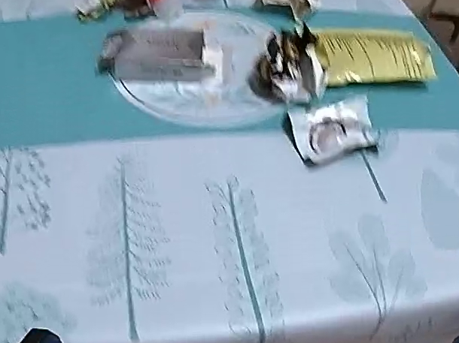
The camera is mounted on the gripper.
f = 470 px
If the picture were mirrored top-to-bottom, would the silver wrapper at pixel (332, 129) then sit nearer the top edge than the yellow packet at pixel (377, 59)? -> yes
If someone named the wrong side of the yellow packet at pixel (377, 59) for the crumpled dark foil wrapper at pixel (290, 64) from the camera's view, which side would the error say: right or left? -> right
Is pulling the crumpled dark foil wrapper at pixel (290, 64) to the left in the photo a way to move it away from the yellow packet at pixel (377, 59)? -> yes
